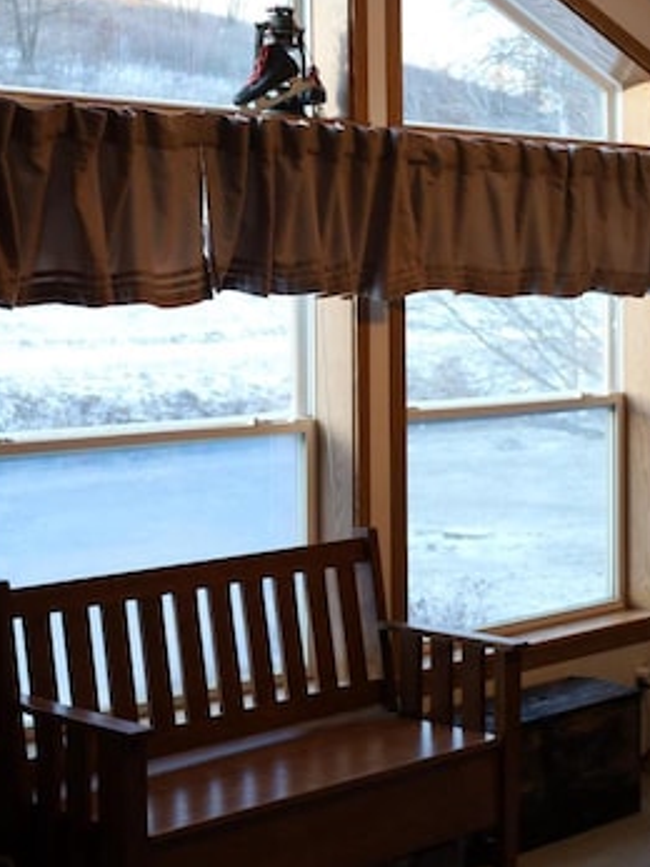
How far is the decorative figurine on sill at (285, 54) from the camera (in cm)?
398.2
